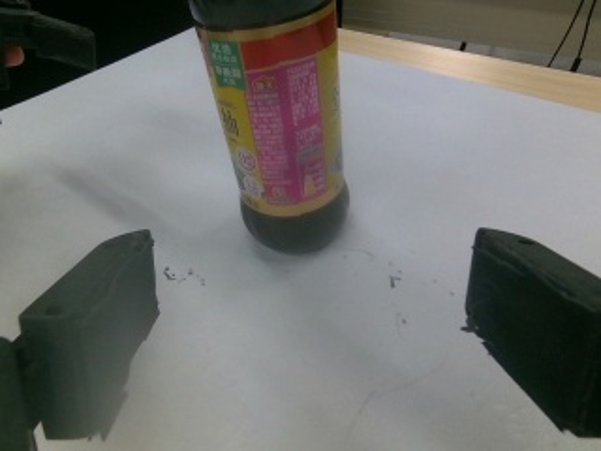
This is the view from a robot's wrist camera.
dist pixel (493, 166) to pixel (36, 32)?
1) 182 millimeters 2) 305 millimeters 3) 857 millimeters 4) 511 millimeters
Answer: 2) 305 millimeters
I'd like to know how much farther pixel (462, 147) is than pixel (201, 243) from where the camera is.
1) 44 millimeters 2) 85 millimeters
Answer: 1) 44 millimeters
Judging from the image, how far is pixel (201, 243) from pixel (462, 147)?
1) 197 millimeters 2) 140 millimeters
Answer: 1) 197 millimeters
